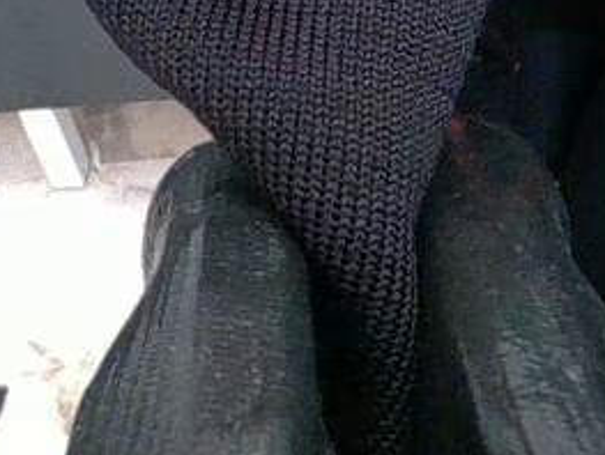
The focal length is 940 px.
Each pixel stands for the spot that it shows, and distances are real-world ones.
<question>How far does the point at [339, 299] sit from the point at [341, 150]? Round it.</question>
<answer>1 centimeter</answer>
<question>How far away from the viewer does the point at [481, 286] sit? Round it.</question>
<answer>6 centimeters</answer>
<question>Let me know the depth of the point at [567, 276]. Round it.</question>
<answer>7 centimeters</answer>
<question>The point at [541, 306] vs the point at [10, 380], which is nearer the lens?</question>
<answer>the point at [541, 306]</answer>
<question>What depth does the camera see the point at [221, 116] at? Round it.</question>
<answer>7 centimeters</answer>
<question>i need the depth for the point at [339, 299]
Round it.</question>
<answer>7 centimeters</answer>
